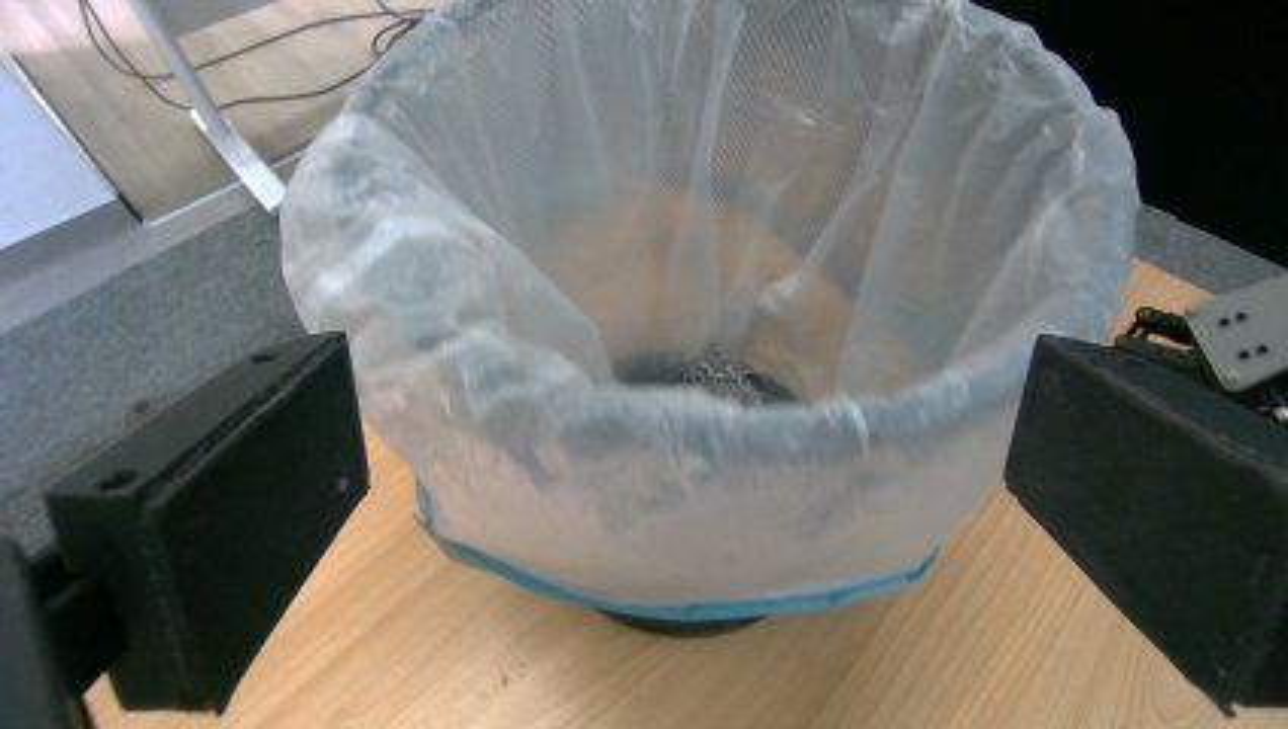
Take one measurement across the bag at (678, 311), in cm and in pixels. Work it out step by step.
Actual size ≈ 20.4 cm
Edge pixels: (296, 311), (1116, 311)
Size in the image = 1116 − 296 = 820 px
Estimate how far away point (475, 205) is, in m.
0.256
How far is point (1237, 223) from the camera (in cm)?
110.1
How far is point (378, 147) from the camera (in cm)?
19.7
